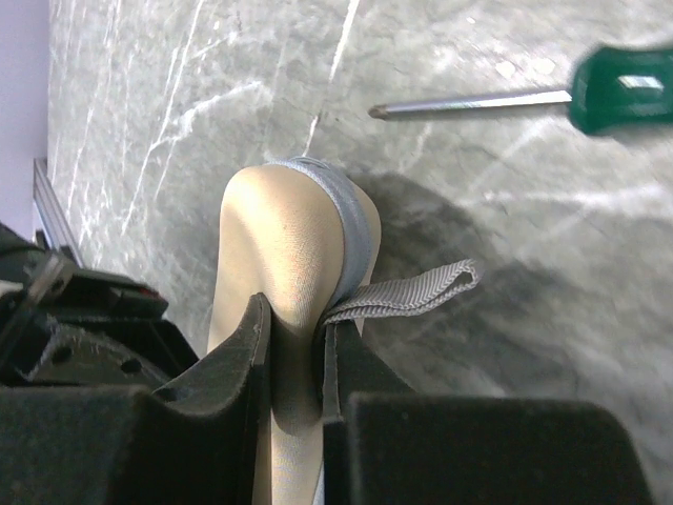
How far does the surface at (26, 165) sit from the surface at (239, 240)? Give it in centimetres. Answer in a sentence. The surface at (239, 240) and the surface at (26, 165) sit about 68.7 cm from each other.
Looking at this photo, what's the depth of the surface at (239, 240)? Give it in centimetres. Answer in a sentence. The range from the camera to the surface at (239, 240) is 14.5 cm.
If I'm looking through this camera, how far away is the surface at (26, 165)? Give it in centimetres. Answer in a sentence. Measured from the camera, the surface at (26, 165) is 66.4 cm away.
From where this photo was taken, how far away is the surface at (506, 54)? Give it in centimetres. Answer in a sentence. The estimated depth of the surface at (506, 54) from the camera is 12.8 cm.
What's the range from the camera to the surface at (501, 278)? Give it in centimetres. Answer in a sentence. The z-distance from the camera to the surface at (501, 278) is 13.7 cm.
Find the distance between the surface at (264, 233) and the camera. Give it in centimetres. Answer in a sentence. The depth of the surface at (264, 233) is 13.1 cm.
